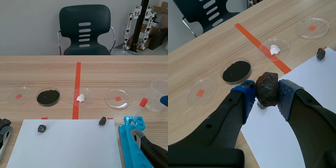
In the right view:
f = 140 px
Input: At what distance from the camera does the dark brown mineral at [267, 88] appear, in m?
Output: ~0.124 m.
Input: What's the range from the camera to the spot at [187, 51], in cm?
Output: ~51.0 cm.
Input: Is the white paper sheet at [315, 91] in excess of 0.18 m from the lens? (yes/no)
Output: Yes.
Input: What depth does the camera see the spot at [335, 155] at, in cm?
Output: ~5.1 cm.
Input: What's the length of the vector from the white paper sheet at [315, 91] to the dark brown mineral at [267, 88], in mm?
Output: ~205 mm.
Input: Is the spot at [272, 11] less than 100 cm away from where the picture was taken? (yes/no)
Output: Yes.
